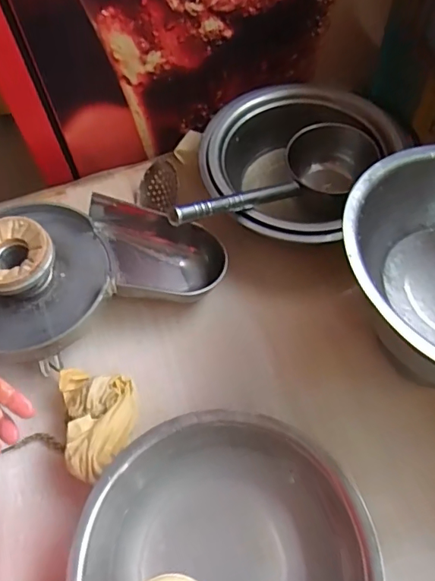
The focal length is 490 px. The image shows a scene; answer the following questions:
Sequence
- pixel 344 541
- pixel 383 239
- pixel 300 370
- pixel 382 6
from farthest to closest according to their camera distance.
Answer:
1. pixel 382 6
2. pixel 300 370
3. pixel 383 239
4. pixel 344 541

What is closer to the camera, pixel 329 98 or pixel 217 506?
pixel 217 506

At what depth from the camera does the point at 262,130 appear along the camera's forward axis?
85.7 centimetres

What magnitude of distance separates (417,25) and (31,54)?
670 mm

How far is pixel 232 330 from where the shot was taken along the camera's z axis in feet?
2.426

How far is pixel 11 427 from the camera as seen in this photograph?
1.488ft

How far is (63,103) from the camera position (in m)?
0.834

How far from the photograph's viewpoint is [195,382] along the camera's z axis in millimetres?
712

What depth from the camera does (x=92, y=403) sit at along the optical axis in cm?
63.7

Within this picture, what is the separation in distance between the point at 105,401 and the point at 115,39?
53.4 cm

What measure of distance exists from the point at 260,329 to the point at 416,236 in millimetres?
254

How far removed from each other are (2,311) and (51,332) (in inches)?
3.20

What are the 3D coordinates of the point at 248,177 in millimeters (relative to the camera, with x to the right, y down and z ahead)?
(57, -207, 892)

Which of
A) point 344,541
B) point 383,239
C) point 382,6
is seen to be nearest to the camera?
point 344,541

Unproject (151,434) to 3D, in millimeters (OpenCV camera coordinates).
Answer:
(-78, 169, 579)

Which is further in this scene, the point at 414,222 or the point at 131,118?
the point at 131,118

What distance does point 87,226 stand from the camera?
75.4 cm

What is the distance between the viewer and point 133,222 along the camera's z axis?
77.6 centimetres

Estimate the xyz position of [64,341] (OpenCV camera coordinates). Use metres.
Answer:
(-0.207, 0.069, 0.662)

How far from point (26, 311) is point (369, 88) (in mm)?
754

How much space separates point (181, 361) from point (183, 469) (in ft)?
0.556

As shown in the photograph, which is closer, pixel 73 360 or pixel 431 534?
pixel 431 534

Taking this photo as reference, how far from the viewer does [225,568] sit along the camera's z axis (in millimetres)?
570
